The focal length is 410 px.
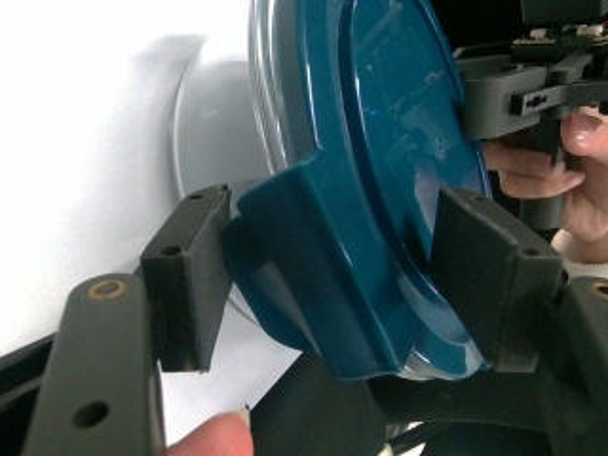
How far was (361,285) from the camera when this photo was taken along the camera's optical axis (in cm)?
7.4

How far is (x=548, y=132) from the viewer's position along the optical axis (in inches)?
8.44

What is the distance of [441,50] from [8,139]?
0.480 feet

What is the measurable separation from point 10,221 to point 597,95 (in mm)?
213

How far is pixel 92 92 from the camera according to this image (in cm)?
11.7

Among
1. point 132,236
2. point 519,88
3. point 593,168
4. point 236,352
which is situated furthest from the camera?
point 593,168

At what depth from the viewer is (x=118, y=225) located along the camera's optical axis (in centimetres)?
11.6

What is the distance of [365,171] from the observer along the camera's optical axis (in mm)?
83

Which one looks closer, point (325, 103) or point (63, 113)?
point (325, 103)

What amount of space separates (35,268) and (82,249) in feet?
0.04

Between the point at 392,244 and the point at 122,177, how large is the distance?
81mm

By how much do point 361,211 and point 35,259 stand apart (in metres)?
0.08

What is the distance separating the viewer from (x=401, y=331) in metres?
0.08

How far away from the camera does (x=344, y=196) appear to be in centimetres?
7.5

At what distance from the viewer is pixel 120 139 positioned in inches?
4.79

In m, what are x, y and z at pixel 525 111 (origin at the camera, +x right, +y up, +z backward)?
(0.089, 0.047, -0.164)

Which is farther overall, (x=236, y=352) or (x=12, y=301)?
(x=236, y=352)

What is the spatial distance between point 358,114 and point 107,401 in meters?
0.06

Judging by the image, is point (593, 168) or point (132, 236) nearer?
point (132, 236)

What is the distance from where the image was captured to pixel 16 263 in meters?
0.09

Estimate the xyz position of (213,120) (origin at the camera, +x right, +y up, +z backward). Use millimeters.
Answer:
(-33, 40, -152)

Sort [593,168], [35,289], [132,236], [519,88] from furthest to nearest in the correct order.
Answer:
[593,168] → [519,88] → [132,236] → [35,289]

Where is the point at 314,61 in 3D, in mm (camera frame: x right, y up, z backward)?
(2, 31, -77)
